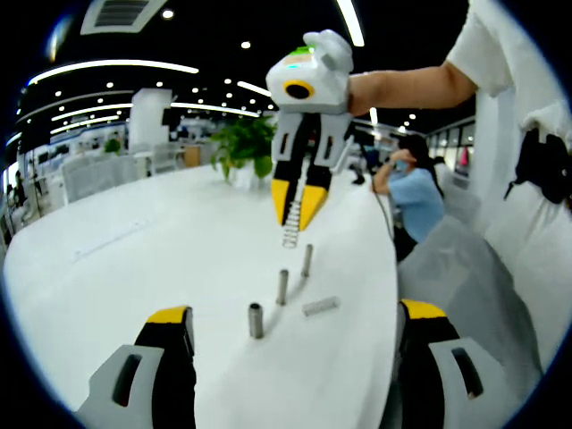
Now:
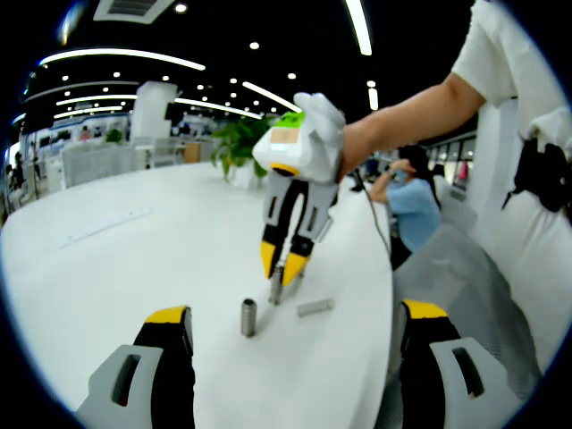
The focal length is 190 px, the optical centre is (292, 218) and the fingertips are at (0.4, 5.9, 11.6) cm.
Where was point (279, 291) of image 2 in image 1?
[285, 292]
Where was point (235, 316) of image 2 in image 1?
[242, 321]
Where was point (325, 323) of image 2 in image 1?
[332, 322]
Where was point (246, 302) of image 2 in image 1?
[252, 306]
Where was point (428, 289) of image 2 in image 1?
[433, 281]
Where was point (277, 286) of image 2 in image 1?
[283, 288]
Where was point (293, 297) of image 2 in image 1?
[299, 297]
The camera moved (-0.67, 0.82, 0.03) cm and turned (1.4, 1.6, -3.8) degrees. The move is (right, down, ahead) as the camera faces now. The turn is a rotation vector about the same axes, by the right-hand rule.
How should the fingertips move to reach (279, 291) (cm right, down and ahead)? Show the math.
Same point in image 1: (285, 292)
Lens distortion: small
With the camera's turn undone = (285, 292) rotated by (-1.4, -1.6, 3.8) degrees = (274, 297)
Parallax in y = 297 - 291 = 6 px, too small to triangulate
Depth ≈ 23.6 cm
Right of the camera ≈ -1.7 cm
Down from the camera ≈ 9.6 cm
Offset = (right, down, depth) - fingertips = (-1.7, 9.6, 23.6) - (0.4, 5.9, 11.6) = (-2.1, 3.7, 12.0) cm
Between the fingers? no
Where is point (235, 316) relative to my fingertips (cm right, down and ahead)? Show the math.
Same point in image 1: (242, 321)
Lens distortion: too large to triangulate
Depth ≈ 20.7 cm
Right of the camera ≈ -7.1 cm
Down from the camera ≈ 12.2 cm
Offset = (right, down, depth) - fingertips = (-7.1, 12.2, 20.7) - (0.4, 5.9, 11.6) = (-7.5, 6.3, 9.1) cm
Between the fingers? no
